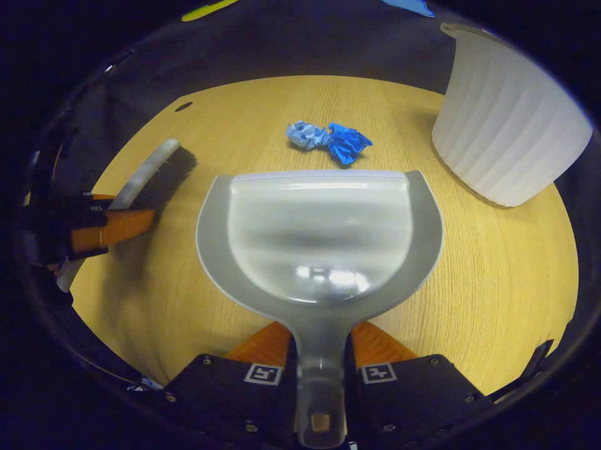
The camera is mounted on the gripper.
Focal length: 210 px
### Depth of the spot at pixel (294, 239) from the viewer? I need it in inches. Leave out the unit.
6.6

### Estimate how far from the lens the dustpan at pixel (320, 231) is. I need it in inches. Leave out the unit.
6.6

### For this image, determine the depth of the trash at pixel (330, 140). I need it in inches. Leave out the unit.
7.8

